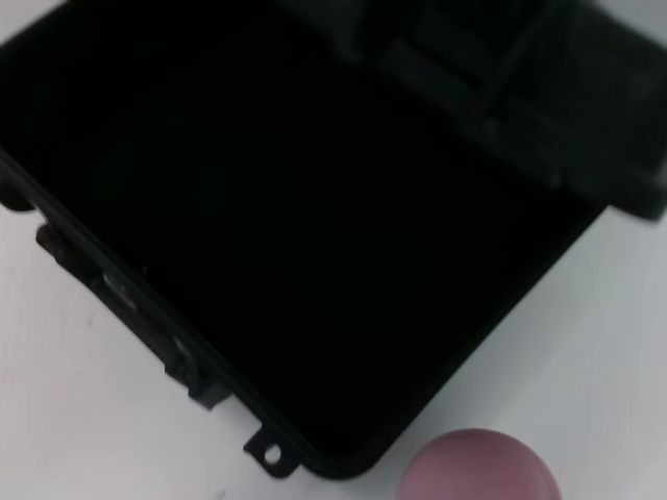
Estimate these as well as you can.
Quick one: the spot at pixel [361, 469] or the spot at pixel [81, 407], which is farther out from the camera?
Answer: The spot at pixel [81, 407].
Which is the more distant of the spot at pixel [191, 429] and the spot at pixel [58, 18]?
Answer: The spot at pixel [58, 18].
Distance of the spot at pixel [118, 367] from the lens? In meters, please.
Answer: 0.332 m.
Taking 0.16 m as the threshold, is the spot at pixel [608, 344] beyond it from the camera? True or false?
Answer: True.
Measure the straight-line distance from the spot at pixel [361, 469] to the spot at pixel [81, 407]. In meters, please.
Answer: 0.161 m.
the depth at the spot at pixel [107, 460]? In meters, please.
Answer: 0.317 m.
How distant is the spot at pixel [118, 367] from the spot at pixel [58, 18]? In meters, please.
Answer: 0.201 m.
